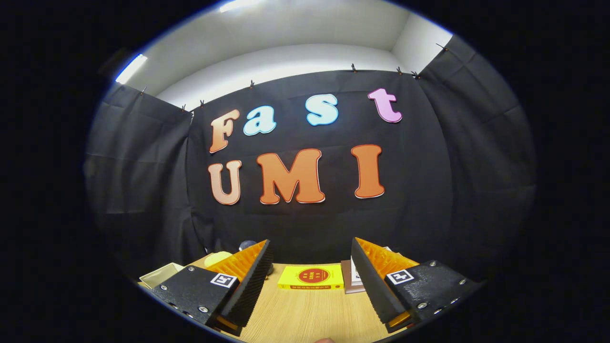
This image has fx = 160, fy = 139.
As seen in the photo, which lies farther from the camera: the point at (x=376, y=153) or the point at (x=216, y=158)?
point at (x=216, y=158)
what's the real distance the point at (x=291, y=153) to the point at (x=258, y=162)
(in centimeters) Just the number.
23.2
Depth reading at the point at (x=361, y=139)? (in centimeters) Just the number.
86.3
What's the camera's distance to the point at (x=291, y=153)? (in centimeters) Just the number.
92.5
